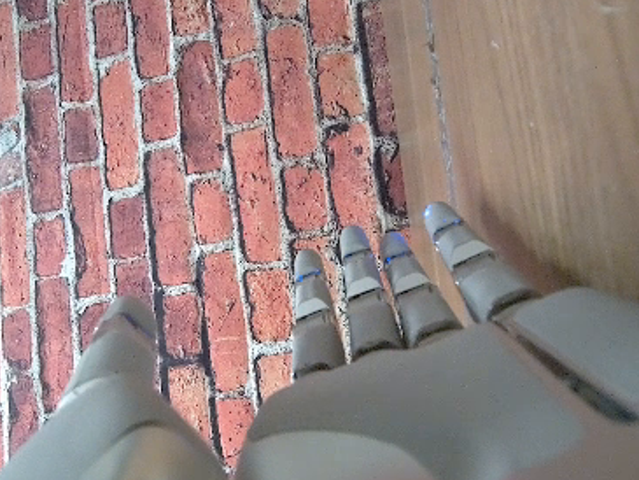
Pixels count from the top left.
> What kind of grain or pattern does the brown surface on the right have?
wood grain
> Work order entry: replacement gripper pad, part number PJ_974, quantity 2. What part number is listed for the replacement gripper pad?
PJ_974
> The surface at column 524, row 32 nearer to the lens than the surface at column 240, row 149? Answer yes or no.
Yes
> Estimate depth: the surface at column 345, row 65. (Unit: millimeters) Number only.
556
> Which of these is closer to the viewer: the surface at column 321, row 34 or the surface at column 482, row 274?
surface at column 482, row 274
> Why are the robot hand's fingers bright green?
The fingers are not green; they are grey.
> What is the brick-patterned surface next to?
It is next to a brown wooden surface on its right.
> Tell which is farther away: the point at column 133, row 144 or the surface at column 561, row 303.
point at column 133, row 144
